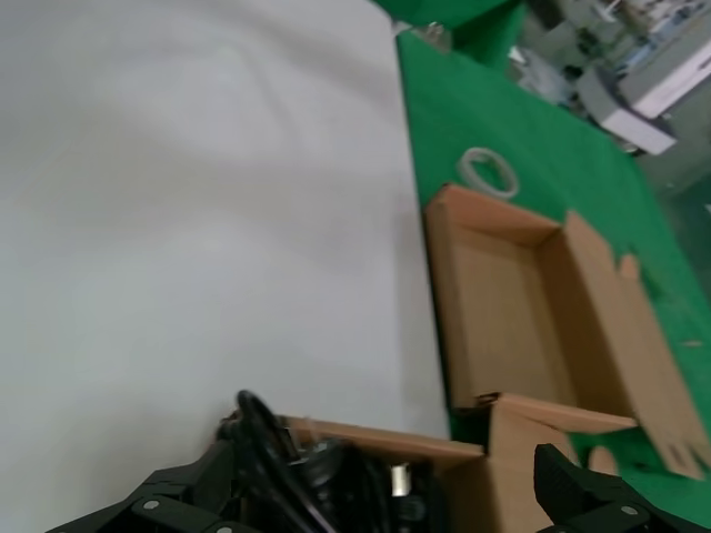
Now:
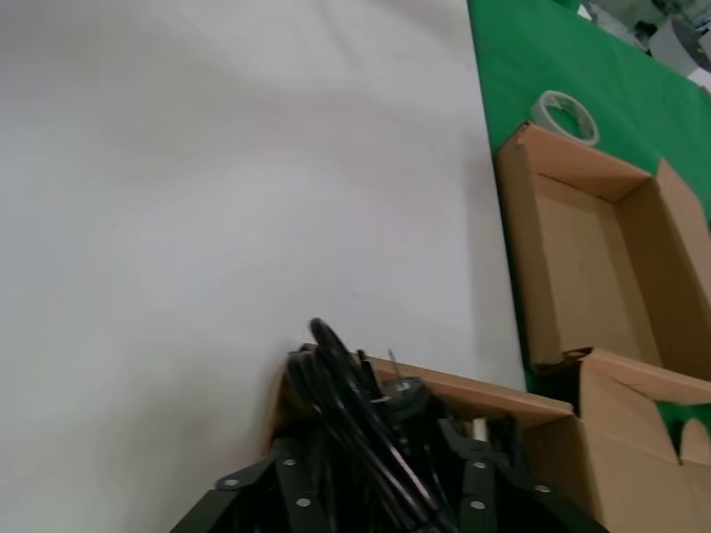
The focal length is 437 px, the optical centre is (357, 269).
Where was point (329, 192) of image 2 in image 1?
[265, 256]
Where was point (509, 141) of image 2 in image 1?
[433, 199]
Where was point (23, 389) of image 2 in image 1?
out of view
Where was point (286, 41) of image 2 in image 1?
[225, 112]
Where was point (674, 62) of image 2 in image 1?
[596, 104]
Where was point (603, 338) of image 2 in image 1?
[519, 378]
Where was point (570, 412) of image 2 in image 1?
[480, 453]
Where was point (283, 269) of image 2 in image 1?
[220, 333]
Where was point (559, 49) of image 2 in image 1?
[483, 107]
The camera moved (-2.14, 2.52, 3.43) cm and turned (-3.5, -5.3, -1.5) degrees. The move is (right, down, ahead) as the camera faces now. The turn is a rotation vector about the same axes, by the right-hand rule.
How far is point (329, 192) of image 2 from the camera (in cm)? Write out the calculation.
Match in image 1: (265, 256)
Lens distortion: small
Without the rotation = (265, 256) rotated by (3.5, 5.3, 1.5) degrees = (307, 228)
Shift in y = 228 - 192 = 36 px
Pixels from centre = 228 - 269 = -41 px
Depth = (focal length × move down - pixels from centre × move ahead) / shift = (437 × 2.52 - (-41) × 3.43) / 36 = (1101.24 - (-140.63)) / 36 = 1241.87 / 36 = 34.5 cm
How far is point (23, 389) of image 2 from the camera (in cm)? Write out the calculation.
Match in image 1: out of view, so can't triangulate
Depth ≈ 20.7 cm
